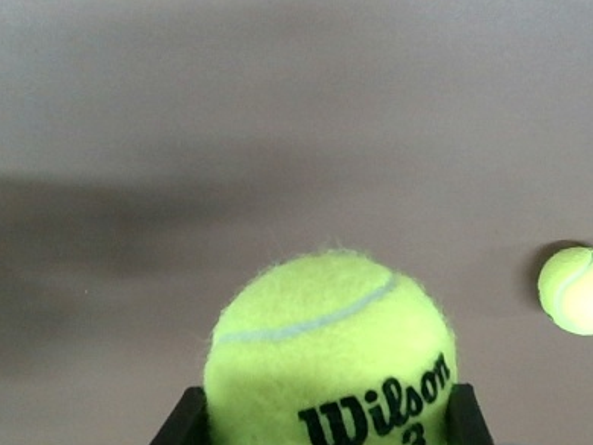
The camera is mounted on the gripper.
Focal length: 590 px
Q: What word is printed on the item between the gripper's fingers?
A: It has the word "Wilson" printed on it.
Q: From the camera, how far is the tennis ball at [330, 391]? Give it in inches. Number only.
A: 4.9
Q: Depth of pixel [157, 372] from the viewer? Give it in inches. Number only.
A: 22.0
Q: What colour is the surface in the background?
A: The surface is a brownish grey.
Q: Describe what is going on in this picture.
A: A gripper with dark fingers is holding a tennis ball at the bottom of the view. A second tennis ball rests on the plain surface at the right edge, and a soft shadow falls across the left side.
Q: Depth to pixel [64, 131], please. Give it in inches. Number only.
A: 18.8
